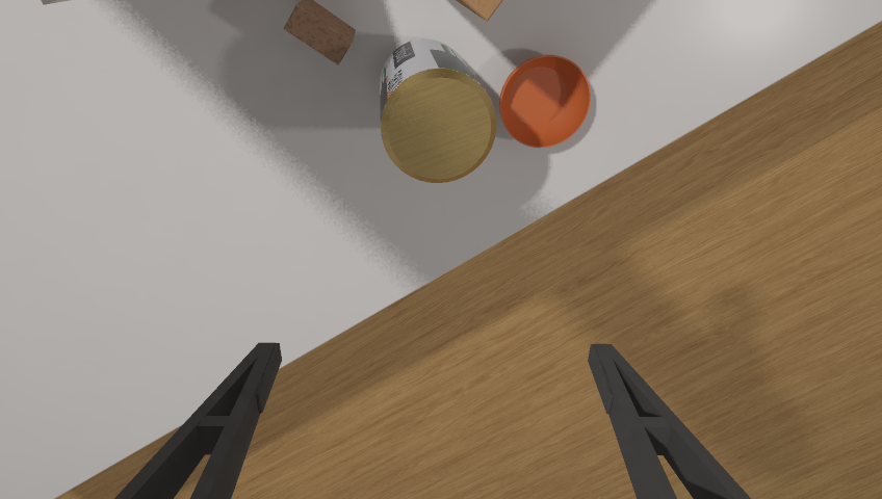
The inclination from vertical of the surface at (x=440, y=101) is 90 degrees.
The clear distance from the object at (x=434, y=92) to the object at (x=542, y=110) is 2.1 cm.
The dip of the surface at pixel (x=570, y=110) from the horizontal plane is 52 degrees.
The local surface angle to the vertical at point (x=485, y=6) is 90 degrees.
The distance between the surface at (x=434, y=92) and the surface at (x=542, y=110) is 15.9 cm.
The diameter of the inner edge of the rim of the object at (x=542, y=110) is 6.6 cm.
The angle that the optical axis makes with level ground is 62 degrees.
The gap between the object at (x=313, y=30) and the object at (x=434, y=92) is 2.9 cm.
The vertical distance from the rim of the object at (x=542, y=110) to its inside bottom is 2.1 cm.
